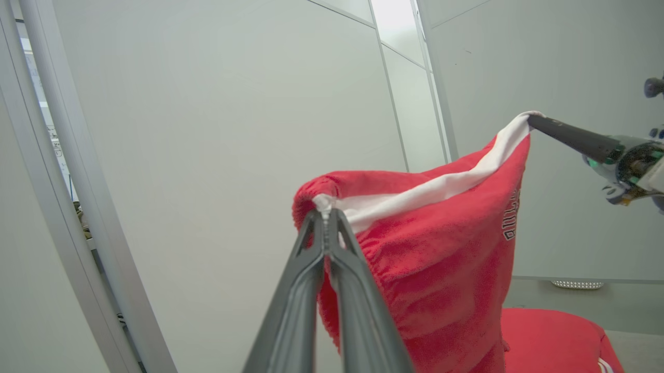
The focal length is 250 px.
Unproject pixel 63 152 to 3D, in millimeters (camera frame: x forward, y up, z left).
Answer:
(327, 61, 367)

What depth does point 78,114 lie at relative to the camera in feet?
1.13

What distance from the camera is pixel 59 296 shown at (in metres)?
0.31

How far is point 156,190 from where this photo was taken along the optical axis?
41.9 cm

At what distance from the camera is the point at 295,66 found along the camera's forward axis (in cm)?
73.3

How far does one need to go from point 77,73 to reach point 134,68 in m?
0.08

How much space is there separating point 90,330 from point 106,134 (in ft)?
0.92

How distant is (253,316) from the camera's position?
53.3 centimetres

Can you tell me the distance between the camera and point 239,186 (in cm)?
55.0

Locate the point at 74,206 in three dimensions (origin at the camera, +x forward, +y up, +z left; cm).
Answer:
(33.4, -1.3, 35.6)

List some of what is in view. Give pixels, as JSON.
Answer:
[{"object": "hanging shorts", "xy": [550, 342]}, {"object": "garment", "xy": [441, 249]}]

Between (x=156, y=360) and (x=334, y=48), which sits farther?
(x=334, y=48)

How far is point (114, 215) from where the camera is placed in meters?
0.37

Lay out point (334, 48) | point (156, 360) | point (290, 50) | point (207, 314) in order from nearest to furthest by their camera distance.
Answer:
point (156, 360) < point (207, 314) < point (290, 50) < point (334, 48)

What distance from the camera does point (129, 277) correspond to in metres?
0.37

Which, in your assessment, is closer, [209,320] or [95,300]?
[95,300]

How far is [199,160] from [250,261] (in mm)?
230

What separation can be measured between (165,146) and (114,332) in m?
0.30
